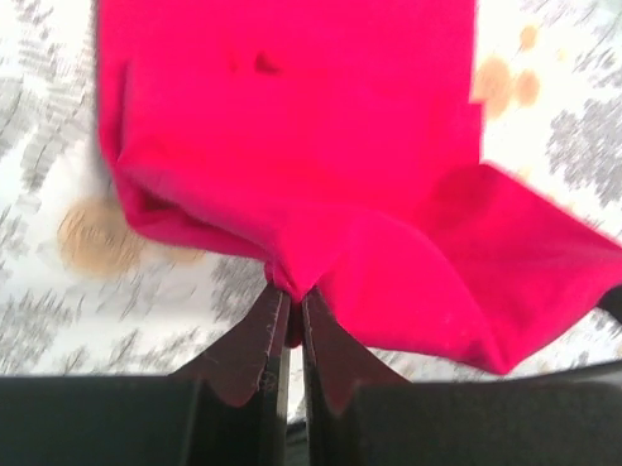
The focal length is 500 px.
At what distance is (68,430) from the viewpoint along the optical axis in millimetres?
31

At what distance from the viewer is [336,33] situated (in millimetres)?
281

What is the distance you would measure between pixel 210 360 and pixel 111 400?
0.055m

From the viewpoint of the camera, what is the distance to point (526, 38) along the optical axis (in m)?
0.379

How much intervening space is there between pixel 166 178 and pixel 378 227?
0.097m

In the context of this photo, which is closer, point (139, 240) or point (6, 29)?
point (6, 29)

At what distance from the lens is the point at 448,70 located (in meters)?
0.334

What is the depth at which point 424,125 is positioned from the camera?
0.326 m

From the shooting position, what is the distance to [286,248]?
0.453ft

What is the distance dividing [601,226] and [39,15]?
483 mm

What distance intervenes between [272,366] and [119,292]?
0.180 metres

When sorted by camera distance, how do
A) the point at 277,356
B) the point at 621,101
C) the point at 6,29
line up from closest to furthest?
1. the point at 277,356
2. the point at 6,29
3. the point at 621,101

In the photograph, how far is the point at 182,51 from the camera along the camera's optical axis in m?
0.238

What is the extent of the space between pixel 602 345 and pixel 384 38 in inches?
15.83

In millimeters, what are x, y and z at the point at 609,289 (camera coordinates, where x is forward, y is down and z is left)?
(236, 27, -141)

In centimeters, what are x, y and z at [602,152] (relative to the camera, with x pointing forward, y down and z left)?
(45.7, -7.4, -26.7)

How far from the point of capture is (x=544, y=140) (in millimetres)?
409

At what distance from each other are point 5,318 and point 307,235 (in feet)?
0.526

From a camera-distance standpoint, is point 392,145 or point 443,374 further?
point 443,374

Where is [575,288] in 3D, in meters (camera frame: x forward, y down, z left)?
(0.226, 0.025, -0.120)

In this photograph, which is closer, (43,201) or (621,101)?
(43,201)

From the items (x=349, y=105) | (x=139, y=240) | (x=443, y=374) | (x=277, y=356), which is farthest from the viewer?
(x=443, y=374)

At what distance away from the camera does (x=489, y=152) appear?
1.232 feet
